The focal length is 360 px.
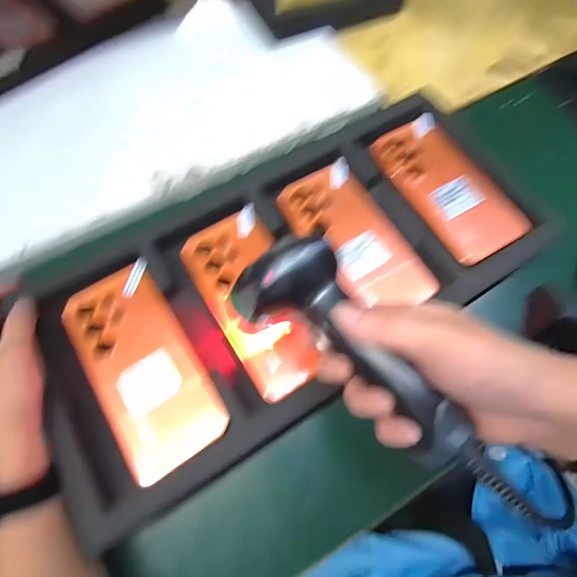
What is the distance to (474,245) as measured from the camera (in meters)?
0.349

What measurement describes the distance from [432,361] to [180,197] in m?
0.340

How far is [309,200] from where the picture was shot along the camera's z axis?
1.192 feet

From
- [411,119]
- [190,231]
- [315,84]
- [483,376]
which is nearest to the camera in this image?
[483,376]

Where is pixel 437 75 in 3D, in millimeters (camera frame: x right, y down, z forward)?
(211, -302, 505)

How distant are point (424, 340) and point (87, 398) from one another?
26.5 cm

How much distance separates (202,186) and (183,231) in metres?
0.094

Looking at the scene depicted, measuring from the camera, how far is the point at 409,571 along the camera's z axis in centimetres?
38.0

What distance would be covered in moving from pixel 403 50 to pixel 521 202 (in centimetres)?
31.6

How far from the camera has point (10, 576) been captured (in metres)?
0.235

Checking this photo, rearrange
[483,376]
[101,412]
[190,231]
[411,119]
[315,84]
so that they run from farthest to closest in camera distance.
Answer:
[315,84] → [411,119] → [190,231] → [101,412] → [483,376]

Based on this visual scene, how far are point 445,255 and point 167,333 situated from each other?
0.272 m

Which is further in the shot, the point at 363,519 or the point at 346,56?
the point at 346,56

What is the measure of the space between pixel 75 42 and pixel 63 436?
1.912 feet

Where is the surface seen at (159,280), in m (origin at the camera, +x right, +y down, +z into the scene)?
(-0.117, -0.007, 0.323)

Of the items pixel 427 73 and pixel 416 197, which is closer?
pixel 416 197

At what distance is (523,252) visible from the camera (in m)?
0.348

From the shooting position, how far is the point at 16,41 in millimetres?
495

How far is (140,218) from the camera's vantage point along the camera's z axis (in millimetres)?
396

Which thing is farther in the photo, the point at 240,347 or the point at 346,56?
the point at 346,56

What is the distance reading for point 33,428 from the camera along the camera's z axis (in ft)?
0.871

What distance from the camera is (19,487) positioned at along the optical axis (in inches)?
9.63

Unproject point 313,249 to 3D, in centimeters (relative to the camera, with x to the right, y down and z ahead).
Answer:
(1.6, -2.4, 22.5)
